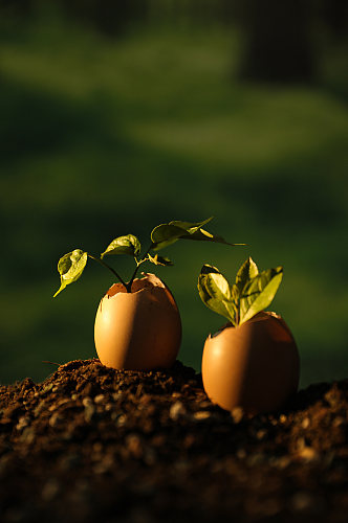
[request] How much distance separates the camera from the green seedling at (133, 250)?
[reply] Around 44.7 cm
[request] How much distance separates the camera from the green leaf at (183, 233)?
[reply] Around 43.6 cm
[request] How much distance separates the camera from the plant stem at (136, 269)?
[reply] Around 44.7 cm
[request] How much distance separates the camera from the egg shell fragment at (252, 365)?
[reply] Around 40.0 cm
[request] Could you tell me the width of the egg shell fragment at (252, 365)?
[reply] Around 4.3 cm
